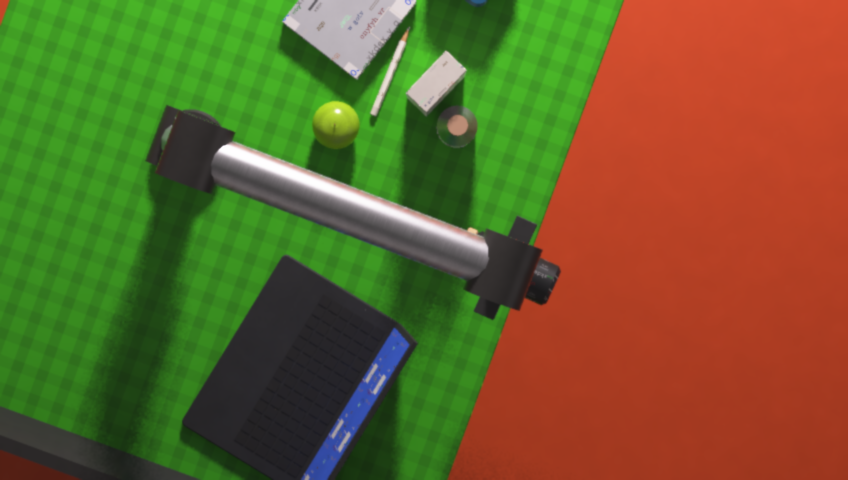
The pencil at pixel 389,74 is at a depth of 334 cm.
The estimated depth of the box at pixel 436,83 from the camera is 319 cm.
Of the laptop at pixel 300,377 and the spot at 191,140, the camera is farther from the laptop at pixel 300,377.
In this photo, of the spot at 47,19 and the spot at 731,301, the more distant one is the spot at 731,301.
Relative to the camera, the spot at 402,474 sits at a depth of 336 cm.
